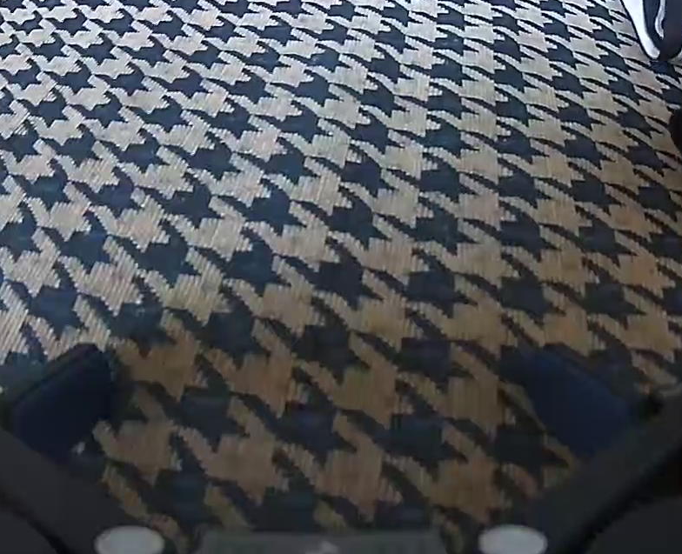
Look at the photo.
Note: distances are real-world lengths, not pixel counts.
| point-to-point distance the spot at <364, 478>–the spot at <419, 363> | 34 millimetres. |
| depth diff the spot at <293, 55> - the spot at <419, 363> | 95 millimetres. |
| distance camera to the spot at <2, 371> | 152 millimetres. |
